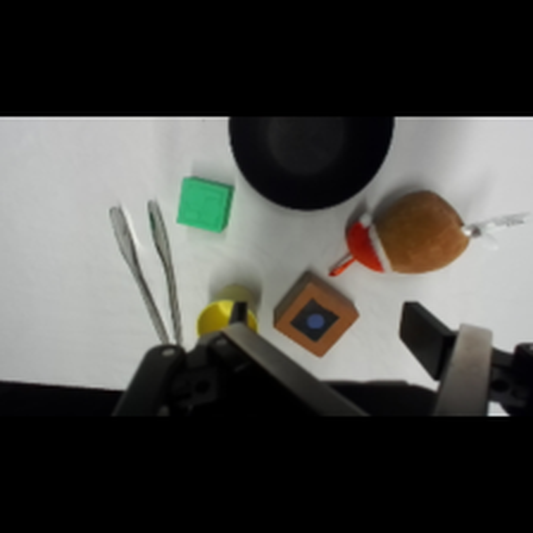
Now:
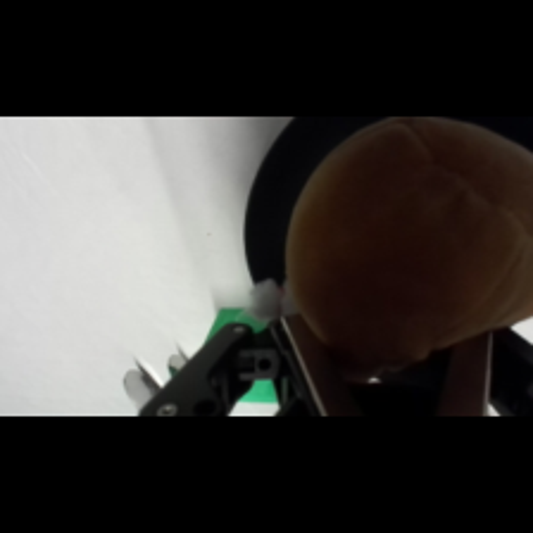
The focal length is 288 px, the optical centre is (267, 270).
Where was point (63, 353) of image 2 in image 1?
[62, 186]
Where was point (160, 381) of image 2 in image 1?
[132, 228]
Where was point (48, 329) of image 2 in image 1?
[59, 162]
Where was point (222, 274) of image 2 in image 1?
[204, 151]
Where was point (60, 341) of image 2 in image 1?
[64, 175]
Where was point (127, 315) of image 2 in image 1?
[126, 166]
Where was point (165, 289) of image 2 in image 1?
[161, 152]
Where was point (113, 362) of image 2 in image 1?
[100, 203]
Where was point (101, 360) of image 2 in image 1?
[91, 199]
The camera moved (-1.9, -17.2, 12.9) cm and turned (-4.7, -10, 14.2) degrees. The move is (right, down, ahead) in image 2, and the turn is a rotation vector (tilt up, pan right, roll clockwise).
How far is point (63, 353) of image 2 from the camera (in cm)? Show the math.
Match in image 1: (62, 186)
Lens distortion: small
Without the rotation = (62, 186) rotated by (4.7, 10, -14.2) degrees = (111, 213)
Parallax in y = 213 − 353 = -140 px
Pixels from centre = 213 − 270 = -57 px
Depth = (focal length × move down − pixels from centre × move ahead) ÷ parallax = (288 × (-17.2) − (-57) × 12.9) ÷ (-140) = (-4953.6 − (-735.3)) ÷ (-140) = -4218.3 ÷ (-140) = 30.1 cm
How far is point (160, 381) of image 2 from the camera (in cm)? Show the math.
Match in image 1: (132, 228)
Lens distortion: small
Without the rotation = (132, 228) rotated by (4.7, 10, -14.2) degrees = (179, 234)
Parallax in y = 234 − 381 = -147 px
Pixels from centre = 234 − 270 = -36 px
Depth = (focal length × move down − pixels from centre × move ahead) ÷ parallax = (288 × (-17.2) − (-36) × 12.9) ÷ (-147) = (-4953.6 − (-464.4)) ÷ (-147) = -4489.2 ÷ (-147) = 30.5 cm
